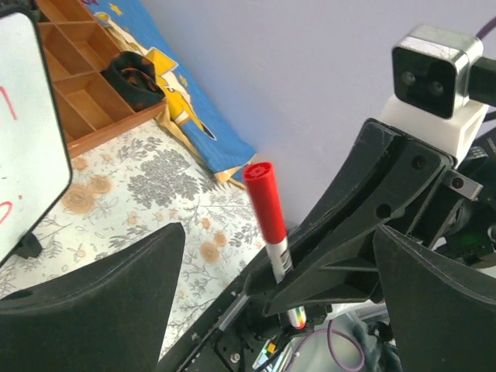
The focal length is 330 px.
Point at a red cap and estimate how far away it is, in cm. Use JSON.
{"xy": [260, 172], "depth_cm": 12.4}
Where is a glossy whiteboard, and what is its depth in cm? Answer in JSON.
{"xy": [13, 170], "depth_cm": 30.7}
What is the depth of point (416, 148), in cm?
18.2
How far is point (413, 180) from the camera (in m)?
0.18
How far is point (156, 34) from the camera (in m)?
0.74
